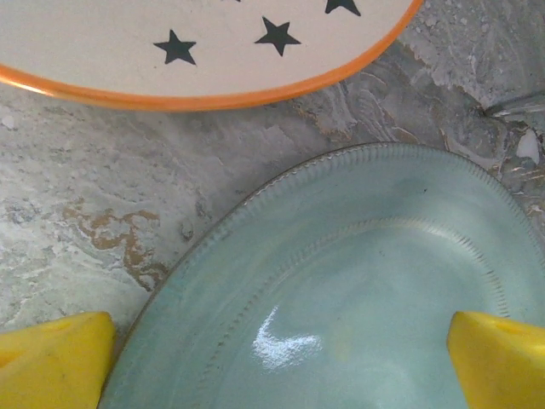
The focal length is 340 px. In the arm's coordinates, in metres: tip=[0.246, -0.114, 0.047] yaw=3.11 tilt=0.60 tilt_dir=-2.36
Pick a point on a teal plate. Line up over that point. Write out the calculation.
Teal plate: pixel (317, 300)
Where the gripper would land: (253, 307)
Gap right in the image ≈ 0.025 m
Gap up in the image ≈ -0.001 m
Image right, in the arm's axes = (cos(yaw), sin(yaw)) = (cos(3.11), sin(3.11)) = (-1.000, 0.032)
Image up, in the arm's axes = (-sin(yaw), cos(yaw)) = (-0.032, -1.000)
Move = gap right × image right + gap up × image up = 0.025 × (-1.000, 0.032) + (-0.001) × (-0.032, -1.000) = (-0.025, 0.002) m
Goal = tip + move = (0.246, -0.114) + (-0.025, 0.002) = (0.221, -0.112) m
Length of the move = √((-0.025)² + 0.002²) = 0.025 m
Lined up before moving (within 0.02 m)? 0.025 ≥ 0.02, so no
